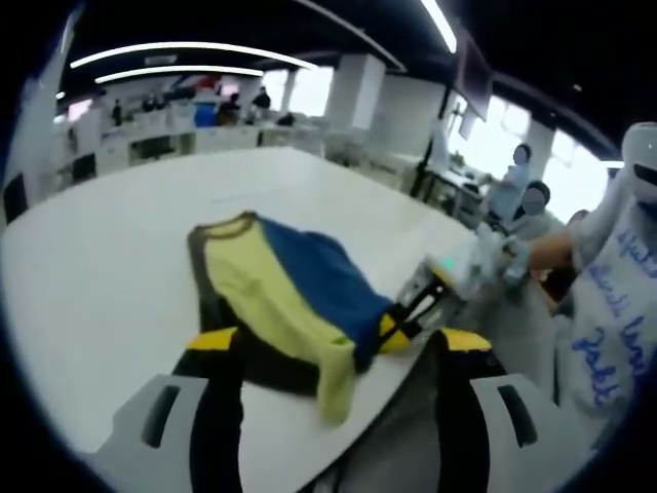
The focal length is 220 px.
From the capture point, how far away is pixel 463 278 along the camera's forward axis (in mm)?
182

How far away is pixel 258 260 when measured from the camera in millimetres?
367

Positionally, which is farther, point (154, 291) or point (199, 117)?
point (199, 117)

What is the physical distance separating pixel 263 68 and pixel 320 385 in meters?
8.387

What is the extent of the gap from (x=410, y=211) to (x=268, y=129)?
2.343 meters

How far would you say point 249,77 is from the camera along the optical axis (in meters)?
5.546

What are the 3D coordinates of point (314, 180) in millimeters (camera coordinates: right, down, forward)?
(-85, -231, 813)

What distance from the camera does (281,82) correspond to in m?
5.529

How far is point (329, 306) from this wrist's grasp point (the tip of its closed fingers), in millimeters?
172

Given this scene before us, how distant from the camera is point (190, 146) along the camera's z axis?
6.242ft

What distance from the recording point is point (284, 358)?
22.8 cm

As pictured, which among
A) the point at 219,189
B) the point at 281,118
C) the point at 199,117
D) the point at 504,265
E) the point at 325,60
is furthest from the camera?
the point at 325,60

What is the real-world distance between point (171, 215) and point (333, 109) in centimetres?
464.4

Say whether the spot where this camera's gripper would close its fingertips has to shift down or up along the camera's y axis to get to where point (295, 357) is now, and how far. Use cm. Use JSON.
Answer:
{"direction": "down", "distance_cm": 9.0}

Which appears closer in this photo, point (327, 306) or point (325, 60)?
point (327, 306)

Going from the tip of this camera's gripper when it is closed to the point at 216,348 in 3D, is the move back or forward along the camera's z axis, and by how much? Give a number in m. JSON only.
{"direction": "back", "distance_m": 0.041}

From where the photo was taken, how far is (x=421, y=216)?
747 mm

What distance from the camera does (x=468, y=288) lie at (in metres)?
0.188

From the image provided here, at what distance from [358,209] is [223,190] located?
42.0 cm

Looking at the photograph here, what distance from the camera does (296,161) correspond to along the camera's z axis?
39.54 inches

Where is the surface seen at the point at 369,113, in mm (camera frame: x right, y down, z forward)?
(701, -2771, 4159)

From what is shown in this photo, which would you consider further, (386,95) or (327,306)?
(386,95)

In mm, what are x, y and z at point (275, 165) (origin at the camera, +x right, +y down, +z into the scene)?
(-268, -326, 891)

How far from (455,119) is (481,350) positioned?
1.938 meters

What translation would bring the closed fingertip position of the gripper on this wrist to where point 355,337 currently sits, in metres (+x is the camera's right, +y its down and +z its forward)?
(0.024, 0.063, 0.113)

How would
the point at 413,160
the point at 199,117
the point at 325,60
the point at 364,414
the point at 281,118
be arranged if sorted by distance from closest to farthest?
the point at 364,414 → the point at 199,117 → the point at 413,160 → the point at 281,118 → the point at 325,60

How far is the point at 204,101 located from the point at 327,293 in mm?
7772
